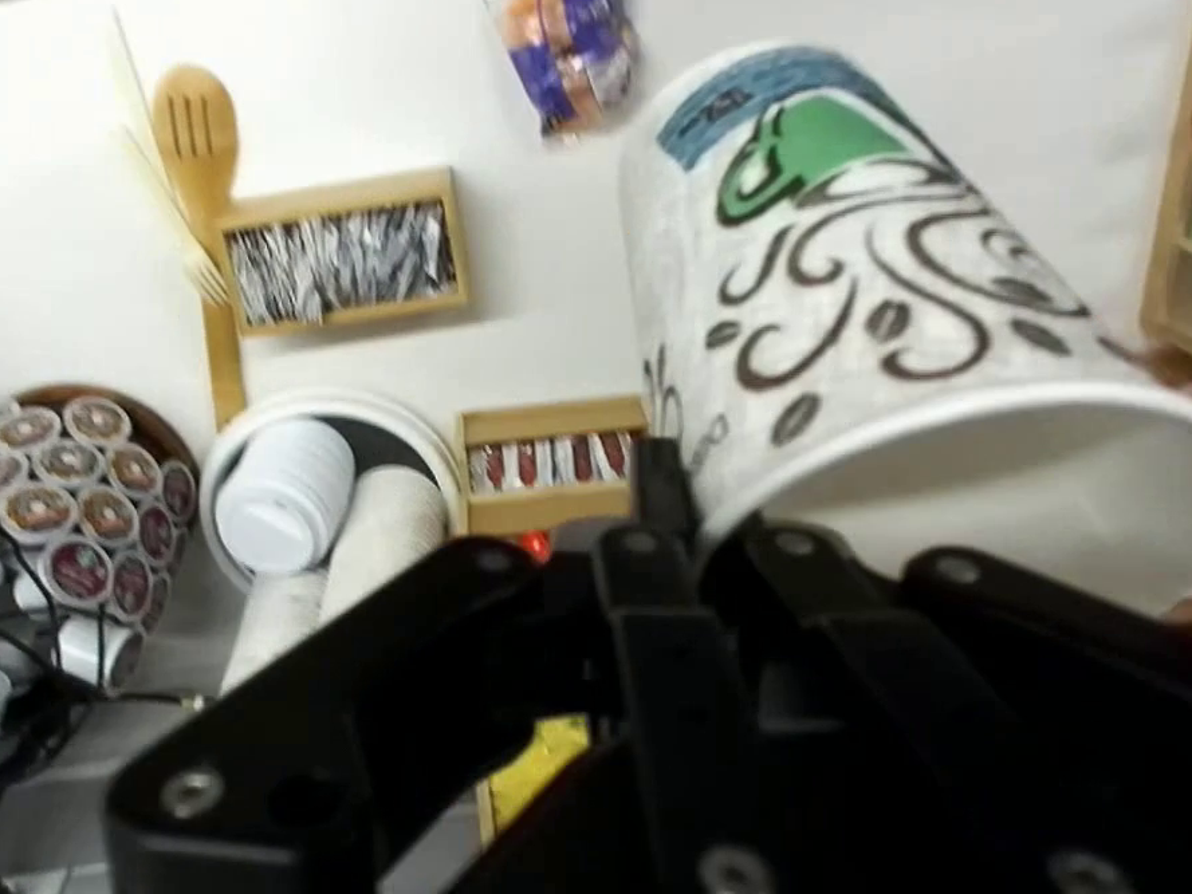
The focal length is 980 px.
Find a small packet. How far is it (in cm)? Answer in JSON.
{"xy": [566, 31], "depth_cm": 68.4}
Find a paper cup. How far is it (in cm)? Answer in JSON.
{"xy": [900, 400], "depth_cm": 12.6}
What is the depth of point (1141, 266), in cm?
81.0
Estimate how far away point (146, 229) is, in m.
0.75
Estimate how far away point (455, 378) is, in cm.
83.3
